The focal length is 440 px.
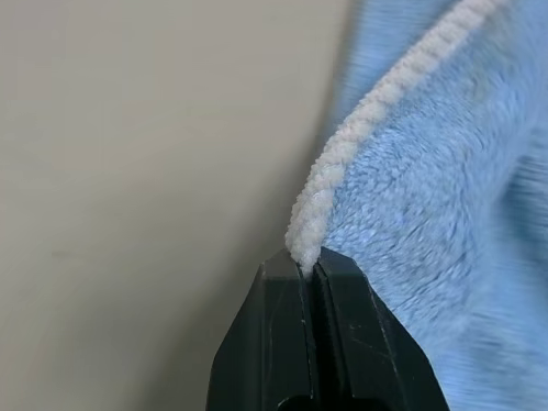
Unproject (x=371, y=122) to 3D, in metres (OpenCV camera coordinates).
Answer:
(0.023, -0.020, 0.104)

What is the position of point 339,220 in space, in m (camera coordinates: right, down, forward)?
(0.015, 0.003, 0.098)

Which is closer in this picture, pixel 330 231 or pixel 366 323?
pixel 366 323

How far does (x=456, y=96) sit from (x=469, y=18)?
22mm

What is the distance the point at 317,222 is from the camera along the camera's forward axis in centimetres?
8.8

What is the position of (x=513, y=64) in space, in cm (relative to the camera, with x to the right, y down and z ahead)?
(6.6, -3.9, 12.1)

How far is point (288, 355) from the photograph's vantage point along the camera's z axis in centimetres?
6.1

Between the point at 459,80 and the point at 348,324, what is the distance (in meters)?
0.08

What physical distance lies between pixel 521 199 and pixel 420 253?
36 mm

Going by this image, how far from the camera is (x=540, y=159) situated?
11.9 cm

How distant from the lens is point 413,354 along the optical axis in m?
0.07

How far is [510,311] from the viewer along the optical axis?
0.352ft

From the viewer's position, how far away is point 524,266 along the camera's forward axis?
11.2 centimetres

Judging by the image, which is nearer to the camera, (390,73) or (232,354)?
(232,354)

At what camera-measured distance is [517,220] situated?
115mm

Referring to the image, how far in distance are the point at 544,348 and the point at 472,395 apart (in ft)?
0.07

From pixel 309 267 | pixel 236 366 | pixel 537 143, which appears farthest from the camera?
pixel 537 143

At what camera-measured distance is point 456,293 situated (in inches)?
4.13

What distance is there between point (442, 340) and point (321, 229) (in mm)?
45

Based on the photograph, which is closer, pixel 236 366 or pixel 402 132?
pixel 236 366

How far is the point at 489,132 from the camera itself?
4.49 inches

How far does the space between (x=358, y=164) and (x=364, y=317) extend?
43 mm

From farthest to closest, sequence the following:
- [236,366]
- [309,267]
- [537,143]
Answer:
[537,143] → [309,267] → [236,366]
